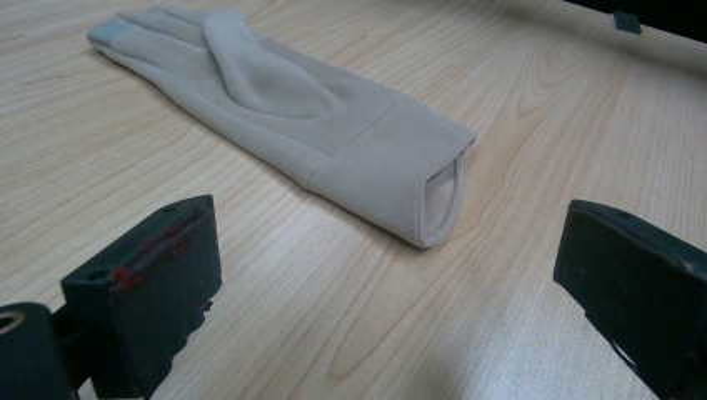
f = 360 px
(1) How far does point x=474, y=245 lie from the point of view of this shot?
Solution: 15.2 centimetres.
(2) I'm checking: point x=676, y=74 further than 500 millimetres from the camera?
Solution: No.
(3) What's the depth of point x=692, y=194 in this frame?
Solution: 18.6 centimetres.
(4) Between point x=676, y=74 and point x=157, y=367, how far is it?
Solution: 37.7 centimetres.
